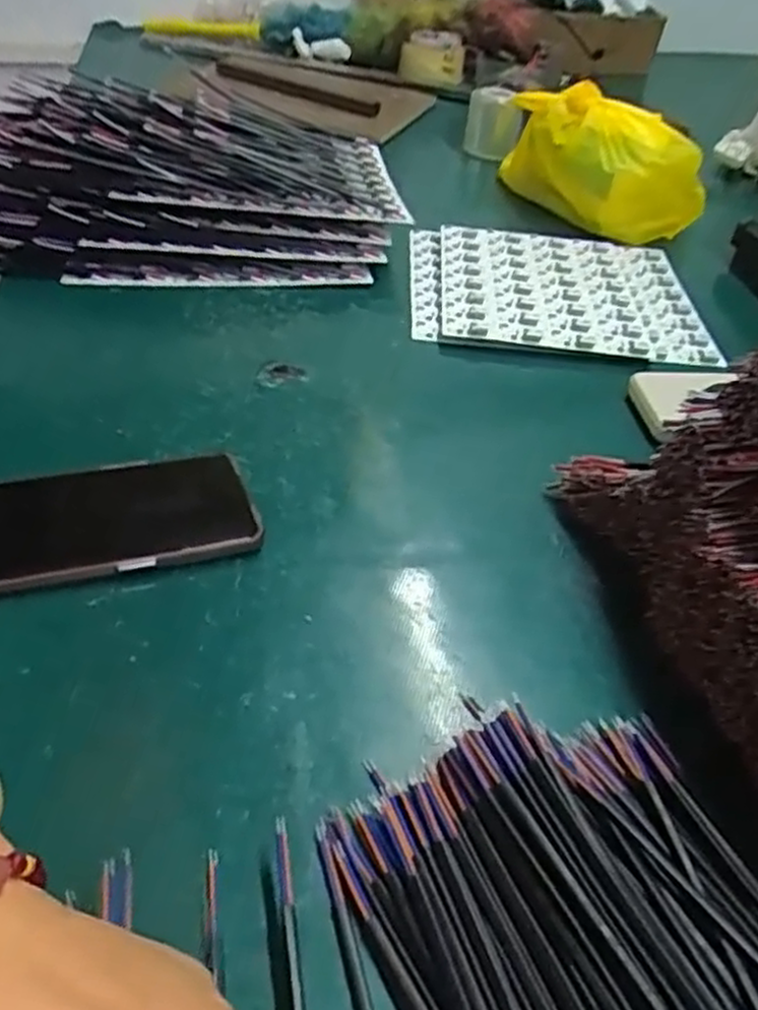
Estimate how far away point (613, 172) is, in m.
0.708
